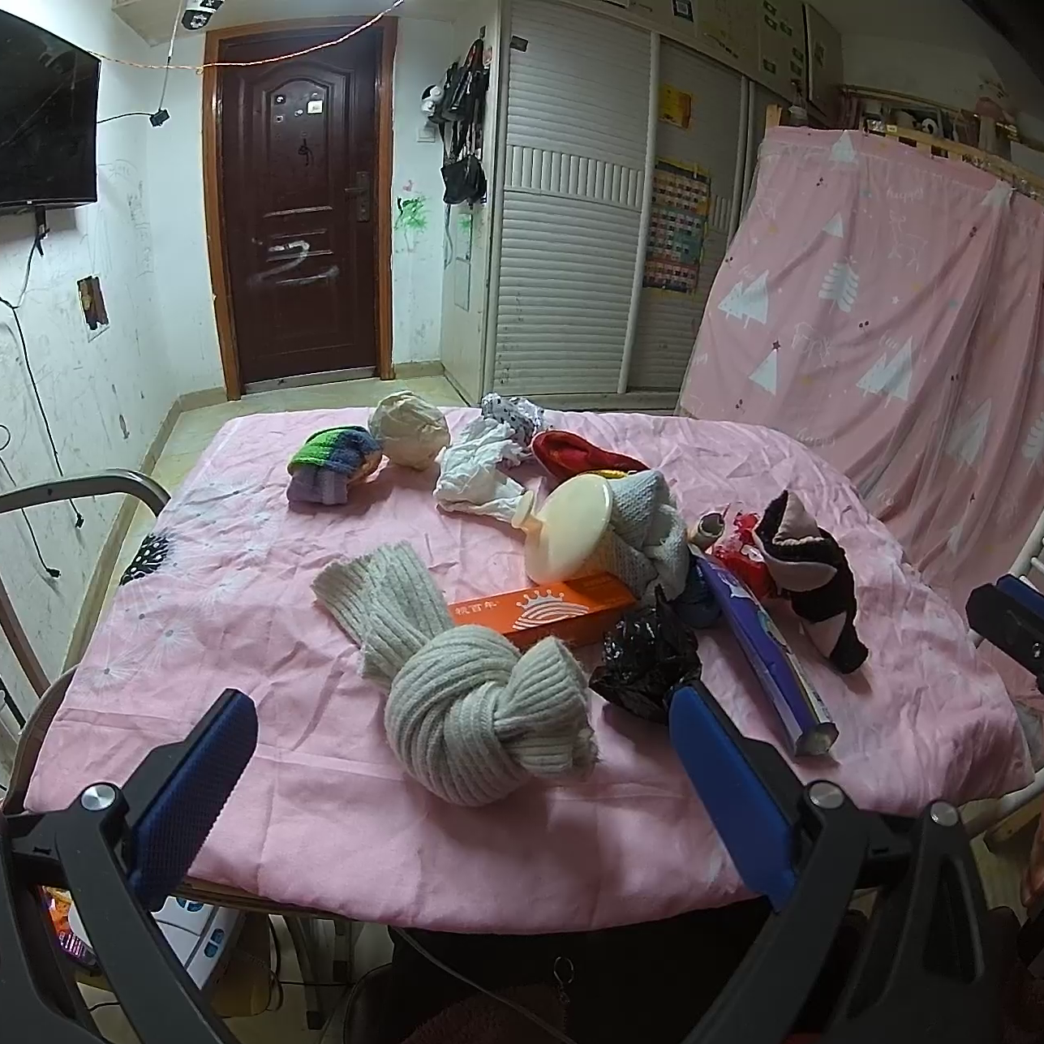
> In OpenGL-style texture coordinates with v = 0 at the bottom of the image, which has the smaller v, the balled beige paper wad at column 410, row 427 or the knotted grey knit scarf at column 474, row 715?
the knotted grey knit scarf
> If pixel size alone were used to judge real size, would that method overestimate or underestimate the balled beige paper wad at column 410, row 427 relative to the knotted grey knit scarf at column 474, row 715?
underestimate
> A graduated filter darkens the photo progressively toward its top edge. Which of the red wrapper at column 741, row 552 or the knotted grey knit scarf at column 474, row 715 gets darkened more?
the red wrapper
